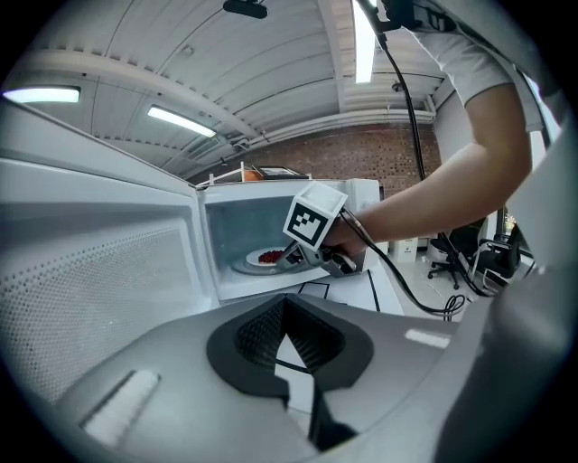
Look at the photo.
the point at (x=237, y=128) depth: 2277 mm
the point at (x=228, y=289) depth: 272 mm
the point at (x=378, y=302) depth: 229 mm
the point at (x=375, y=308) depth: 216 mm
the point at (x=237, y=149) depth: 2955 mm
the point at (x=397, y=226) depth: 158 mm
